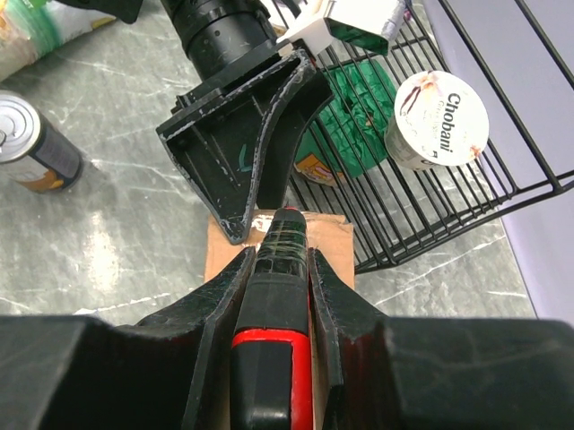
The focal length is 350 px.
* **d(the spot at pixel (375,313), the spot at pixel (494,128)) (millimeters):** 564
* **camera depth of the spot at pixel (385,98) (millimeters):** 390
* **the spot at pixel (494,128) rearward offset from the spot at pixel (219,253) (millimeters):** 307
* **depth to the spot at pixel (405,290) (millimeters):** 484
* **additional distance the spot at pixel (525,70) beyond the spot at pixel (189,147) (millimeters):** 252
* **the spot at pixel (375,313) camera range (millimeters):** 81
